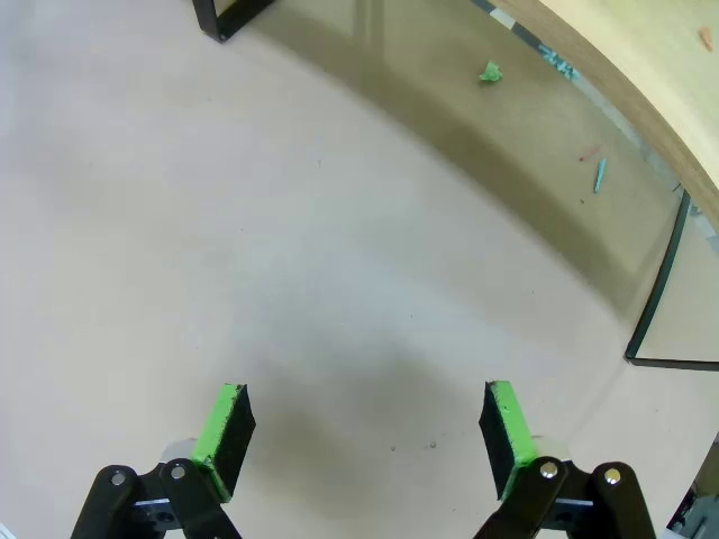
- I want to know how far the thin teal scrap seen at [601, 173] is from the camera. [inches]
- 11.0 in
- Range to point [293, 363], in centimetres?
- 23.9 cm
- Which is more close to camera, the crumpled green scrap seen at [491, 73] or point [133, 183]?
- point [133, 183]
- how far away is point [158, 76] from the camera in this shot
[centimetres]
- 24.3 cm
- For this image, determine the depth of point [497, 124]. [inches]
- 10.7 in
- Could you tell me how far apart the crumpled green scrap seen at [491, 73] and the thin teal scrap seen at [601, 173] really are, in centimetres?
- 11.9 cm
